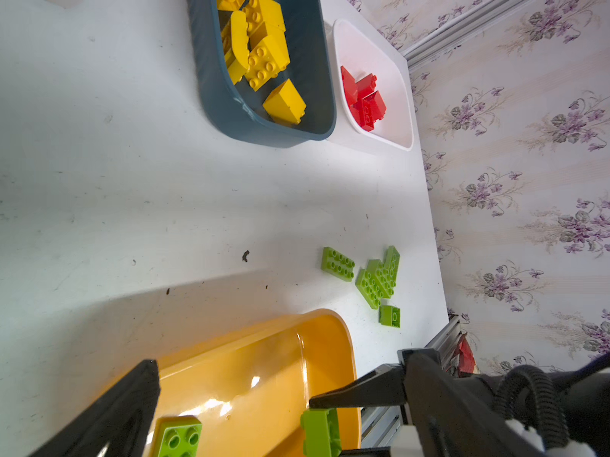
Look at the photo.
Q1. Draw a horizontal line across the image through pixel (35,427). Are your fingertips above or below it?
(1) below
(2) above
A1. 2

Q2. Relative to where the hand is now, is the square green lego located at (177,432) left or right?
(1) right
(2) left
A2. 2

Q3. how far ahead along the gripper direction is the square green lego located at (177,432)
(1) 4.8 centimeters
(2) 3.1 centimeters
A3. 1

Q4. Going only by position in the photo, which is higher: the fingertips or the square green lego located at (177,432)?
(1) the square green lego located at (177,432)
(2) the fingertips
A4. 2

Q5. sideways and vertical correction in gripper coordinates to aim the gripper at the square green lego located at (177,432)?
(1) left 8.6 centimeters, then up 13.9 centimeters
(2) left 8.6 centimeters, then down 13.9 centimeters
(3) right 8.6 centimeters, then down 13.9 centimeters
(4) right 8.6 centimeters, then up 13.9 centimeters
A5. 2

